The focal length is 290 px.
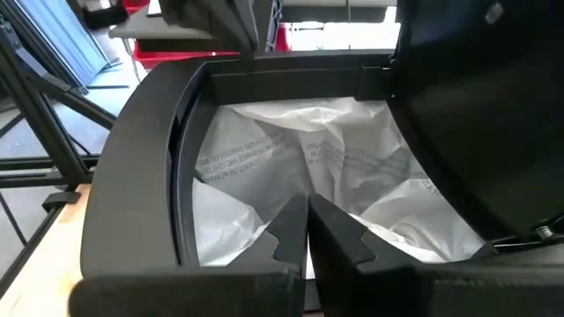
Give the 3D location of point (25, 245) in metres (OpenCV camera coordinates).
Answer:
(-0.376, 0.127, 0.414)

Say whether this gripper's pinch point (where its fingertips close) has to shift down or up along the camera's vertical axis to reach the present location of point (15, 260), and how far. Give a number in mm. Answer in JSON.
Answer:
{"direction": "down", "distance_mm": 124}

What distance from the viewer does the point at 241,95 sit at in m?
0.225

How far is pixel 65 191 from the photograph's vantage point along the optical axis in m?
0.493

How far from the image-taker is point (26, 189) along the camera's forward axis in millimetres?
508

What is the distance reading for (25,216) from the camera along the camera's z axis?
0.465 meters

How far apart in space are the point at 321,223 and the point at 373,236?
0.016 meters

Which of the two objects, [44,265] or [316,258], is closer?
[316,258]

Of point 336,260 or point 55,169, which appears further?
point 55,169

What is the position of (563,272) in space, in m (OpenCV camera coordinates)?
(0.034, 0.014, 0.035)

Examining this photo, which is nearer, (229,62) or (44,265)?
(229,62)

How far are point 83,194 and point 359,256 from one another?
1.856 ft

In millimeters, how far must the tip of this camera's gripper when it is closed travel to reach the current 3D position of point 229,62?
142

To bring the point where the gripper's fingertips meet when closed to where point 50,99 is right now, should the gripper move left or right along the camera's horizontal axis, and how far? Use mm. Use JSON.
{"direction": "left", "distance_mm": 397}

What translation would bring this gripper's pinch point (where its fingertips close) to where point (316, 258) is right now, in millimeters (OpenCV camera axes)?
(0, 12, -21)

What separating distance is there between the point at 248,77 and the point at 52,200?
45.2 centimetres

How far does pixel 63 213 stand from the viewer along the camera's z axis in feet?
1.523

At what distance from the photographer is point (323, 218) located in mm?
81

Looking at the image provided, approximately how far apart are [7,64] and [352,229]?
0.562 metres

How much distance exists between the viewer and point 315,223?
0.087 m

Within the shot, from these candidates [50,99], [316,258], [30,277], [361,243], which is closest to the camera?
[361,243]

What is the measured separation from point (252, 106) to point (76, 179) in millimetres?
451

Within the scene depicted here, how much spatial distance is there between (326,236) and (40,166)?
65.2 centimetres

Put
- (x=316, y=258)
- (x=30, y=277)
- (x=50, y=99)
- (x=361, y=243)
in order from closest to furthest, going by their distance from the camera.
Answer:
(x=361, y=243) → (x=316, y=258) → (x=30, y=277) → (x=50, y=99)

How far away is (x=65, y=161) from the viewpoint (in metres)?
0.508

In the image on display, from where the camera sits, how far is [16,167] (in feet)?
1.737

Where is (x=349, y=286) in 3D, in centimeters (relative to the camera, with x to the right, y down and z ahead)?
(1.4, 2.7, 6.1)
